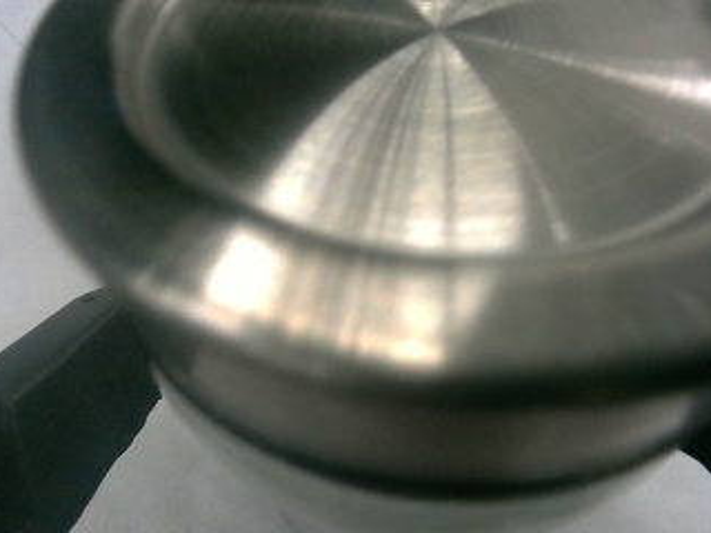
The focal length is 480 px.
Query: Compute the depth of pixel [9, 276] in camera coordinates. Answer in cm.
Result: ~16.1 centimetres
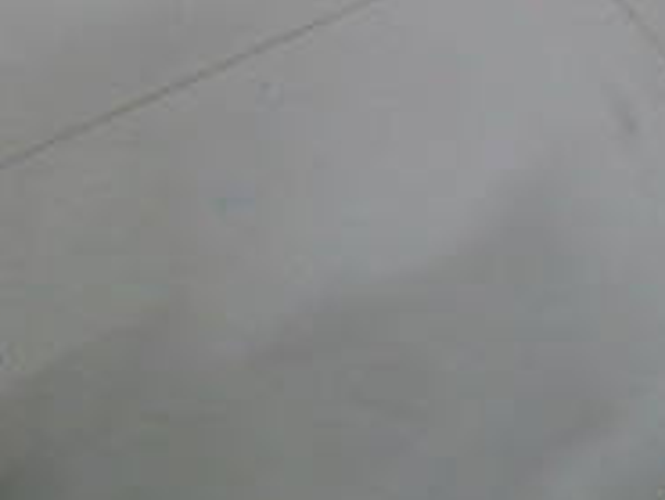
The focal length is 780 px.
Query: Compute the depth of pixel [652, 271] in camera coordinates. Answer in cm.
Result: ~14.3 centimetres
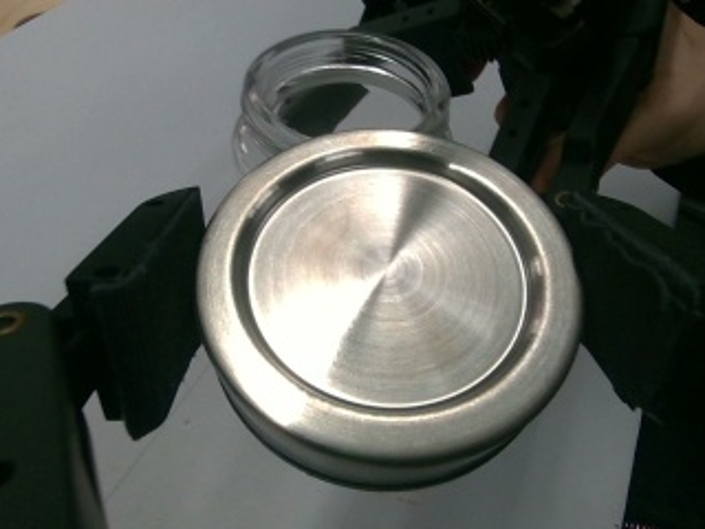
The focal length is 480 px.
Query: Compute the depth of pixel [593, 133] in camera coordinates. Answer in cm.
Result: ~13.0 centimetres
